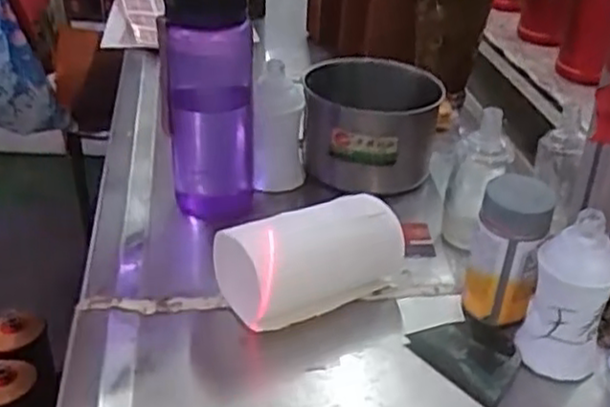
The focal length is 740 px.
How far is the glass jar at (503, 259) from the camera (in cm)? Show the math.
Opposite edges: (526, 176), (488, 323)
Real span ≈ 11.4 cm
Apparent span = √((526 - 488)² + (323 - 176)²) = 152 px
Depth = focal length · real span / apparent span = 740 · 11.4 / 152 = 55.5 cm
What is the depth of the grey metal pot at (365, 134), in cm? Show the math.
Opposite edges: (305, 97), (445, 97)
Real span ≈ 13.9 cm
Apparent span = 445 - 305 = 140 px
Depth = focal length · real span / apparent span = 740 · 13.9 / 140 = 73.5 cm
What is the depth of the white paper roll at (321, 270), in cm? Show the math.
Opposite edges: (219, 287), (404, 236)
Real span ≈ 14.6 cm
Apparent span = √((404 - 219)² + (287 - 236)²) = 192 px
Depth = focal length · real span / apparent span = 740 · 14.6 / 192 = 56.3 cm
